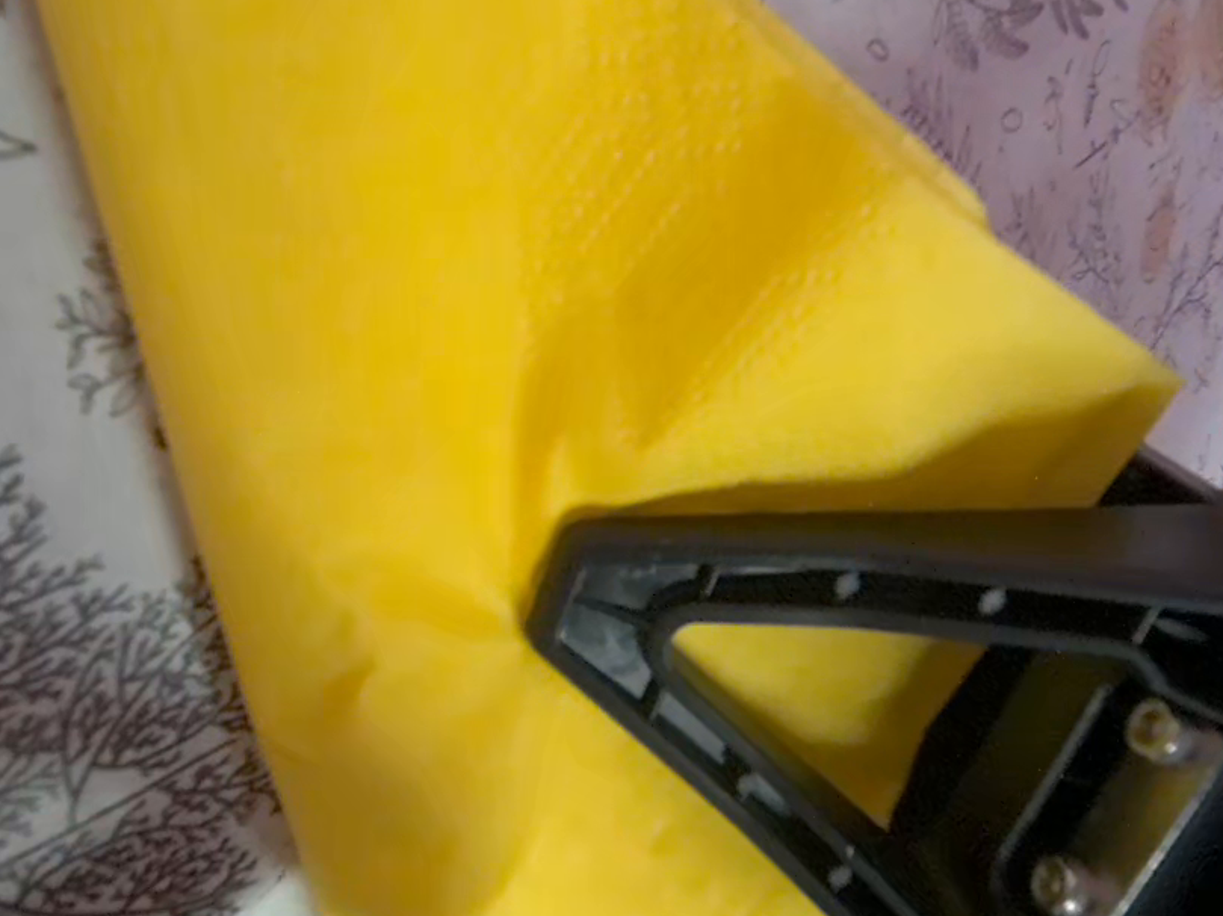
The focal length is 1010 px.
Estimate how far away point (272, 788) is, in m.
0.107
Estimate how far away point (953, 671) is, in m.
0.137
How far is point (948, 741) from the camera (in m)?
0.139
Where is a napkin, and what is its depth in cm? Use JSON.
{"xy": [535, 253], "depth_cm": 9.8}
